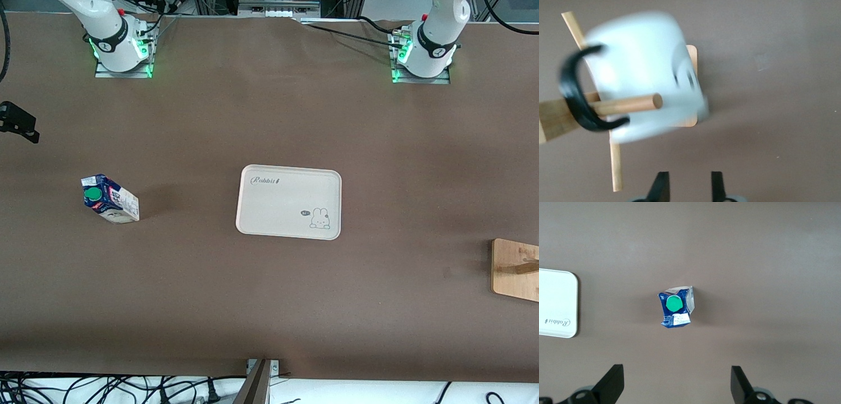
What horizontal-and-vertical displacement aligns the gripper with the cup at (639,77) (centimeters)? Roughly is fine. 4 cm to the left; 7 cm up.
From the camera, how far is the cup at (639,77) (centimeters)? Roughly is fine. About 17 cm.
